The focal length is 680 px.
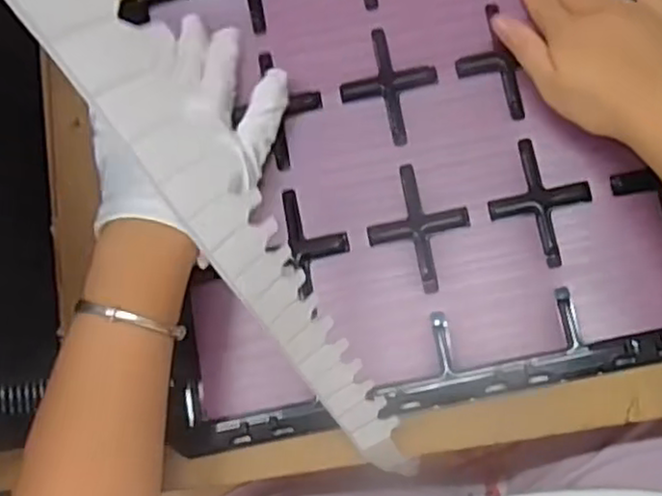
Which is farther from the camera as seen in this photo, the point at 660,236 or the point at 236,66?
the point at 236,66

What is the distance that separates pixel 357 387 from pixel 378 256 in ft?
0.342

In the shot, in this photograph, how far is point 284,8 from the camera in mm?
507

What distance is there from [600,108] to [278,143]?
212 mm

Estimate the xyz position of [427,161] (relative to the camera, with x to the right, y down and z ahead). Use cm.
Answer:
(6.8, -5.8, 46.4)

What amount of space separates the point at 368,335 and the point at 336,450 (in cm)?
8.0

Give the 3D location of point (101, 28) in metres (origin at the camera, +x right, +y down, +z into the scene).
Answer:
(-0.058, -0.056, 0.190)

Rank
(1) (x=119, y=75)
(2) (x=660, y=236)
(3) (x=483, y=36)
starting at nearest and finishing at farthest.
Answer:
(1) (x=119, y=75), (2) (x=660, y=236), (3) (x=483, y=36)

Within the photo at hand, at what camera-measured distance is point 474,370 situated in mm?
416

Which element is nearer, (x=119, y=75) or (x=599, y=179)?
(x=119, y=75)

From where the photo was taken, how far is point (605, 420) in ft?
1.347

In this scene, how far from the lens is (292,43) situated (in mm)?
500

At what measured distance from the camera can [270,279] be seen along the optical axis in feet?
0.981

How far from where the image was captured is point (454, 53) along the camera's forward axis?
1.564ft

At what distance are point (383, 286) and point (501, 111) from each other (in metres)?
0.144

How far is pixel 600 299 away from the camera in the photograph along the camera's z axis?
41.8 centimetres

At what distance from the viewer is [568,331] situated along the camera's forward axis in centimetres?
41.4

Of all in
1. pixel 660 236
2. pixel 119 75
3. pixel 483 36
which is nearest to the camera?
pixel 119 75

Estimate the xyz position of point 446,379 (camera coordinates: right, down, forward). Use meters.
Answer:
(0.073, 0.083, 0.415)

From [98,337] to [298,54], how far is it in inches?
9.44

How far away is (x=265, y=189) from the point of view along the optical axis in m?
0.467

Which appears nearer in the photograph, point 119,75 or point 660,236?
point 119,75

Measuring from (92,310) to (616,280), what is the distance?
313 mm
